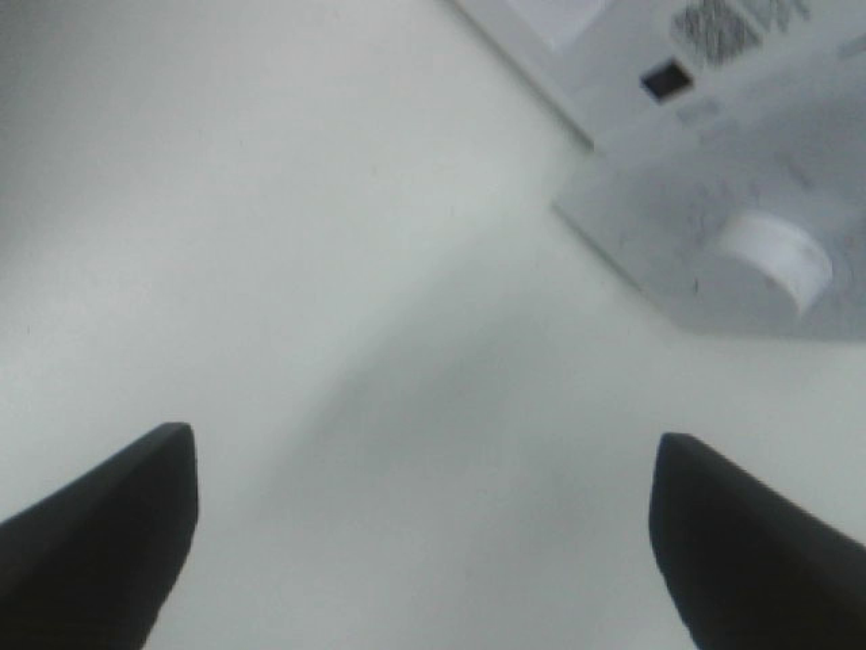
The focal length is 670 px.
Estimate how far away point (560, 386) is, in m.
0.305
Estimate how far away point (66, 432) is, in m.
0.259
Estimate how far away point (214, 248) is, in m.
0.273
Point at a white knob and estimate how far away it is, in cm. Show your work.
Location: (771, 264)
Edges: (733, 218), (823, 288)
Size in pixels = sqrt((823 - 733)^2 + (288 - 218)^2) = 114 px
True size: about 3.2 cm
Depth = focal length * true size / size in pixels = 670 * 3.2 / 114 = 18.8 cm
